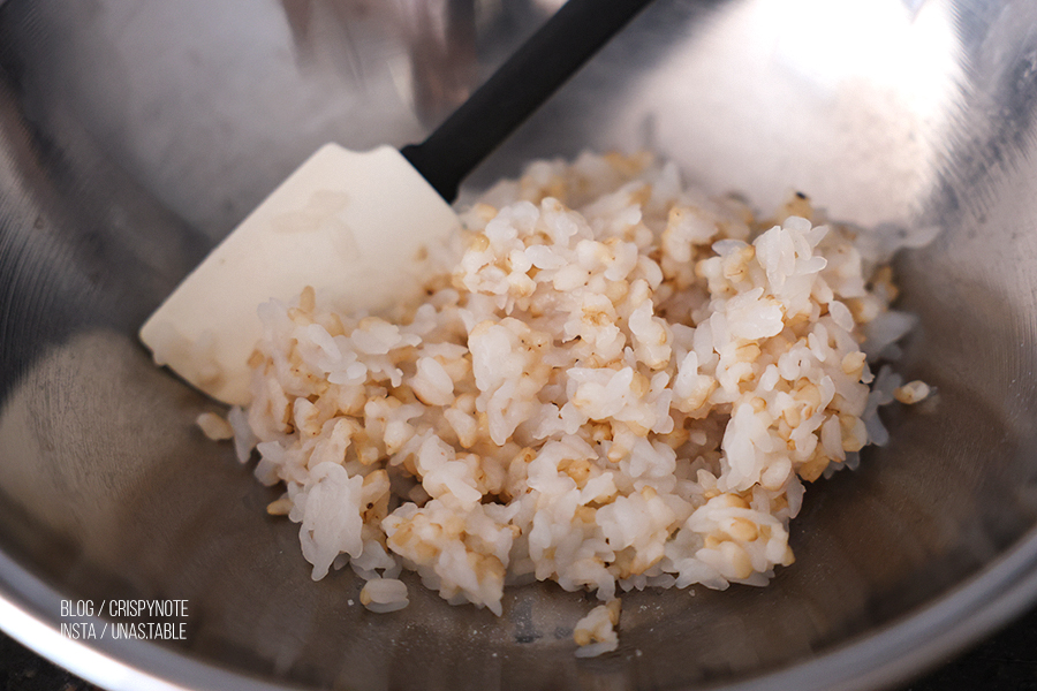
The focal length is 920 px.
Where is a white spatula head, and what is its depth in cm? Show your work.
Pixel: (295, 252)
Opposite edges: (154, 358), (424, 179)
Apparent size = sqrt((424 - 154)**2 + (358 - 179)**2) = 324 px
Physical size ~ 7.8 cm
Depth = focal length * physical size / apparent size = 920 * 7.8 / 324 = 22.1 cm
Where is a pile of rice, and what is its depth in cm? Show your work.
Pixel: (581, 396)
Opposite edges: (258, 471), (903, 316)
Apparent size = sqrt((903 - 258)**2 + (471 - 316)**2) = 663 px
Physical size ~ 13.8 cm
Depth = focal length * physical size / apparent size = 920 * 13.8 / 663 = 19.1 cm
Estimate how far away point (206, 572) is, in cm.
17.9
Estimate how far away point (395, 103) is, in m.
0.255
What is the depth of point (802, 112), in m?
0.239
